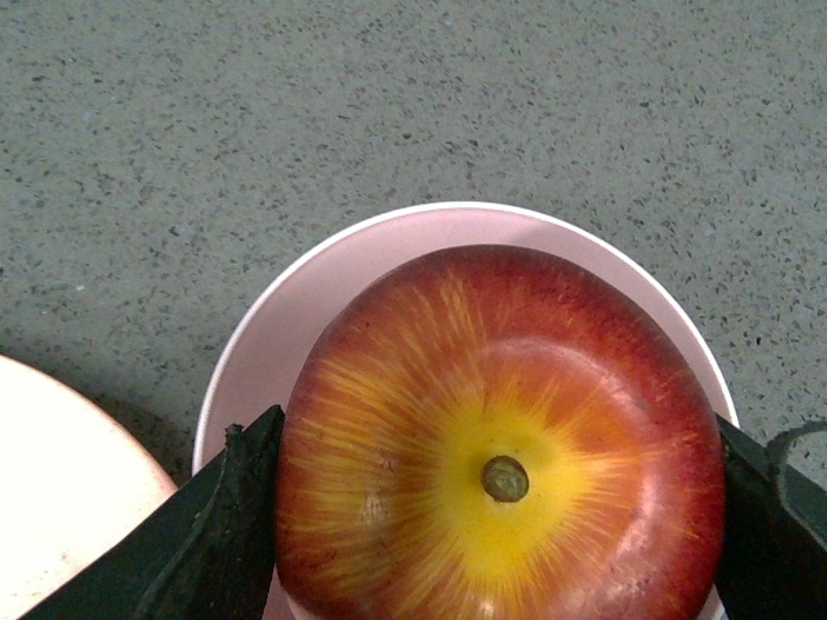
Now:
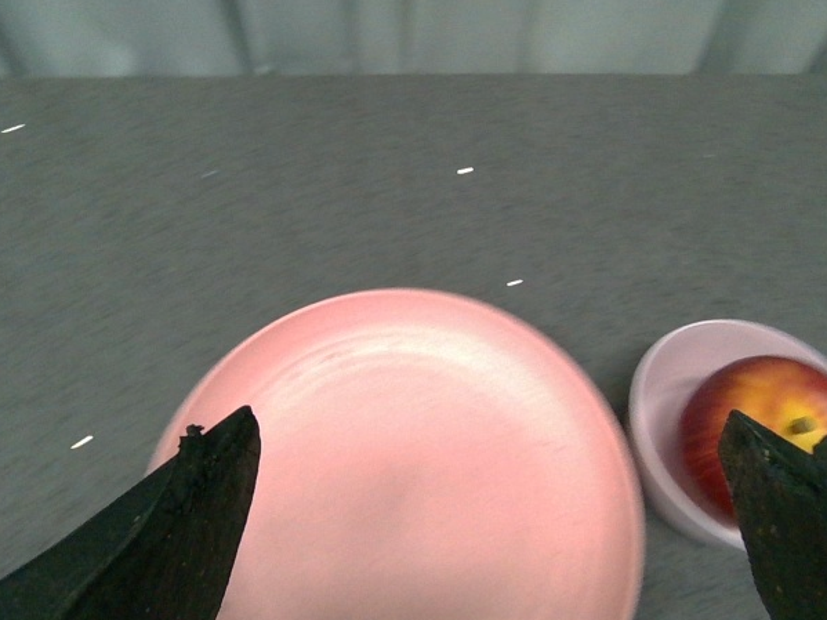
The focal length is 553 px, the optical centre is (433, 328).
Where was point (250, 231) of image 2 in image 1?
out of view
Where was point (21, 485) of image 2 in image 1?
out of view
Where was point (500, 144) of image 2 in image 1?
out of view
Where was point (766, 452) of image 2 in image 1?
on the gripper
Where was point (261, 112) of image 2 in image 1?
out of view
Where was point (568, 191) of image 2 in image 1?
[154, 11]
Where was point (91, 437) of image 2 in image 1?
out of view
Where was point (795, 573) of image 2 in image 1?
on the gripper
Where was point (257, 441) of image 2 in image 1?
on the gripper
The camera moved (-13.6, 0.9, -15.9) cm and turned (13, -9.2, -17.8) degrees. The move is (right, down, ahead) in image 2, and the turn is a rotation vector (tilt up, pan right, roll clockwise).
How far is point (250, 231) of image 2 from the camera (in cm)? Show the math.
In image 1: out of view, so can't triangulate
Estimated depth ~ 36.7 cm
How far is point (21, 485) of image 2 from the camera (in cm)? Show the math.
In image 1: out of view, so can't triangulate
Estimated depth ~ 26.9 cm
